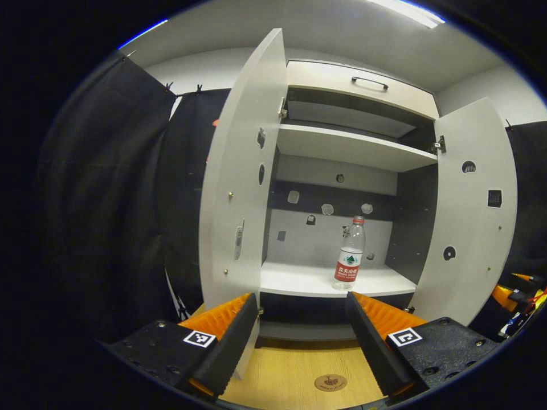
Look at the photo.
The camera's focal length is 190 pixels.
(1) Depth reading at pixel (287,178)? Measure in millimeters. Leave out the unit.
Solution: 680
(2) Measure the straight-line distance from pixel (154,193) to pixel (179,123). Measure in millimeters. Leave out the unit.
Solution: 521
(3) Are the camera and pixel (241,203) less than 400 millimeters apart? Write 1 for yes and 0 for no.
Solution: 1
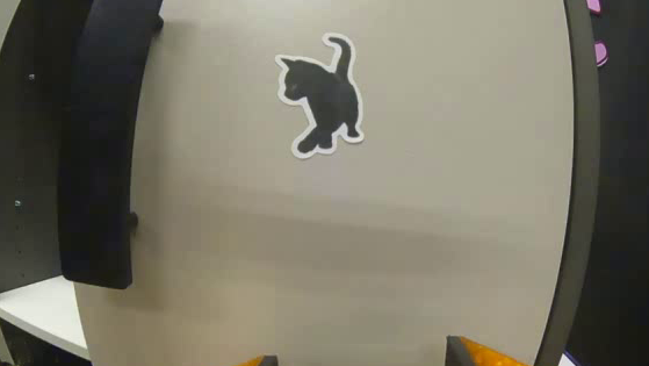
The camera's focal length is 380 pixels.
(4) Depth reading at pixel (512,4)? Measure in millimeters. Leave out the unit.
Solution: 156
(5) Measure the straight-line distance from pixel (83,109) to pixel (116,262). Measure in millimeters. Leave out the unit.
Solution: 62
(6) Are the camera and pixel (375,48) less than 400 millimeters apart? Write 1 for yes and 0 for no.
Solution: 1
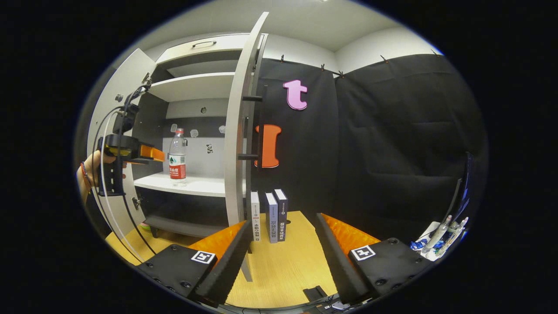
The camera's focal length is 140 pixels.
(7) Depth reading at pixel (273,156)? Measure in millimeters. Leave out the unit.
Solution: 873
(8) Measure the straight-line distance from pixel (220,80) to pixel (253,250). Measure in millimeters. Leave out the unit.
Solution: 820
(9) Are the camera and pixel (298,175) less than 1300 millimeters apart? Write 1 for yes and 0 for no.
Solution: 1
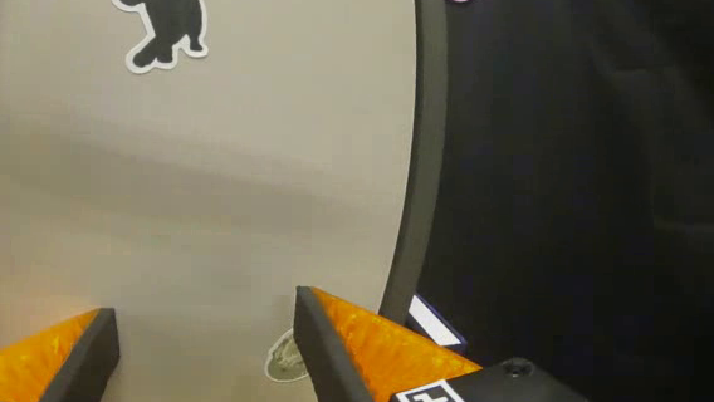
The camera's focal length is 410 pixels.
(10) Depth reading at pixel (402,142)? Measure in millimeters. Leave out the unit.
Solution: 182
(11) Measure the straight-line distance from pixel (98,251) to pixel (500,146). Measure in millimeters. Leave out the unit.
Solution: 771
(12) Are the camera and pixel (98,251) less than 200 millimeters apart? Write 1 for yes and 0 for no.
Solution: 1
